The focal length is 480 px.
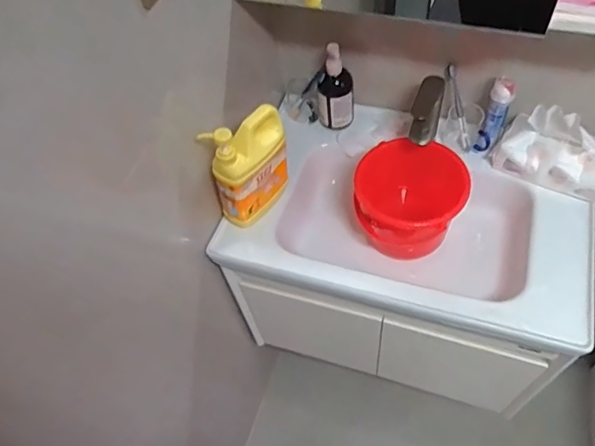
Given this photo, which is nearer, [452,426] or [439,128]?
[439,128]

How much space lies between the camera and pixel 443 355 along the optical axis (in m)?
1.50

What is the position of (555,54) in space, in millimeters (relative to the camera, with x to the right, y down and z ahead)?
(511, -335, 929)

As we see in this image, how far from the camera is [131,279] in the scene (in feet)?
2.51

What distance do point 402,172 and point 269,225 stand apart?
11.28 inches

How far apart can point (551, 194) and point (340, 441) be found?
3.386ft

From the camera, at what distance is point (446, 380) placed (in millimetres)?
1496

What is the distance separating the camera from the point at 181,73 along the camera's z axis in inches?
28.79

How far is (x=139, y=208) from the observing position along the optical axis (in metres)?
0.72

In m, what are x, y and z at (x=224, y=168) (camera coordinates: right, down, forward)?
(-0.120, -0.091, 0.797)

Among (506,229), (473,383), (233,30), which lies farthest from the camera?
(473,383)

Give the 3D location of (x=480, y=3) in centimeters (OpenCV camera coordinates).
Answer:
(58.9, -70.3, 151.7)

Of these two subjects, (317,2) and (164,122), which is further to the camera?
(317,2)

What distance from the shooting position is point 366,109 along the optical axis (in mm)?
1078

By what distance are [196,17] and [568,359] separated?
850 millimetres

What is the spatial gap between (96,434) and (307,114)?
751 millimetres

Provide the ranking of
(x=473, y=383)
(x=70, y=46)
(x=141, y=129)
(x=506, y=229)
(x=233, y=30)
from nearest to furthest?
(x=70, y=46) → (x=141, y=129) → (x=233, y=30) → (x=506, y=229) → (x=473, y=383)

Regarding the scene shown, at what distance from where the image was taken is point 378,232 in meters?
0.95

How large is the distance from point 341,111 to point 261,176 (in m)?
0.28

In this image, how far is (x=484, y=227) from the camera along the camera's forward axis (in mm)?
971

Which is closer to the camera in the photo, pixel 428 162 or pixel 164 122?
pixel 164 122

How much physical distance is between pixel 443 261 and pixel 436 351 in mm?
624

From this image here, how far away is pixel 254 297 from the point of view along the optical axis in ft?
4.61
